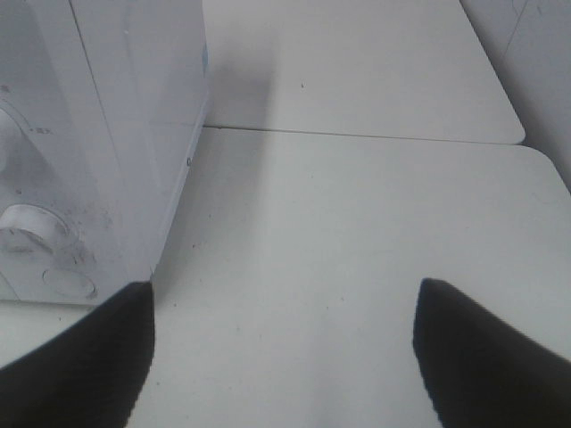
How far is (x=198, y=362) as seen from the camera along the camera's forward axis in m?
0.331

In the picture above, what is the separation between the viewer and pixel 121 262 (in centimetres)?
30.3

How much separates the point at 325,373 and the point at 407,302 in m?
0.094

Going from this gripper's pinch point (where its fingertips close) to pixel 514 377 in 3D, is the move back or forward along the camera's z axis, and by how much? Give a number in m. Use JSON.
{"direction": "back", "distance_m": 0.044}

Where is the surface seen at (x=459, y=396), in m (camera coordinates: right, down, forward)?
(0.038, 0.043, 0.097)

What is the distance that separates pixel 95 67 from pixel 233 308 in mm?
211

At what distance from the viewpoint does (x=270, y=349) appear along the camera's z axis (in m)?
0.339

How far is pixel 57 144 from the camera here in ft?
0.757

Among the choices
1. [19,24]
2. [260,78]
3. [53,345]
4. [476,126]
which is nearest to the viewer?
[53,345]

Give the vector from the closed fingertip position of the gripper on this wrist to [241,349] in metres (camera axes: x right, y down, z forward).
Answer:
(-0.034, 0.084, 0.218)

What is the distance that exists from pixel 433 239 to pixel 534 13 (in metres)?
0.347

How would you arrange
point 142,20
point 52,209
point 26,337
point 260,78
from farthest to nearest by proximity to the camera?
point 260,78 → point 26,337 → point 142,20 → point 52,209

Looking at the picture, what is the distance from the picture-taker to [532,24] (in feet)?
1.855

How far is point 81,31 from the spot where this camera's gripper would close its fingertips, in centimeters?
18.4

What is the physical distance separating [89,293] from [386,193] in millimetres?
293

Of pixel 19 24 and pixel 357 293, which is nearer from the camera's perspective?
pixel 19 24

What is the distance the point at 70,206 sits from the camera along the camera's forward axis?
26.3 cm

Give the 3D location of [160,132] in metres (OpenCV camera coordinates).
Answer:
(-0.101, -0.052, 0.360)

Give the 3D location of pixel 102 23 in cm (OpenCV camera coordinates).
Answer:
(-10.0, -9.5, 24.6)

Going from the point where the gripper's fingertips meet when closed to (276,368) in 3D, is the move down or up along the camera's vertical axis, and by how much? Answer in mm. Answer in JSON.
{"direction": "down", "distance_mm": 95}

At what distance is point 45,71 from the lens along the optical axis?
7.97 inches

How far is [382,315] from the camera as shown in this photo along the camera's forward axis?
14.30 inches

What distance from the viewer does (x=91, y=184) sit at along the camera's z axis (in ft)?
0.822

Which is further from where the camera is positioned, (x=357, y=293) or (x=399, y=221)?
(x=399, y=221)

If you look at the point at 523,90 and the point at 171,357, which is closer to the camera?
the point at 171,357

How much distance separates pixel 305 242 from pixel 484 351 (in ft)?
1.074

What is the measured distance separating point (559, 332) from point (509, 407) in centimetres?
34.1
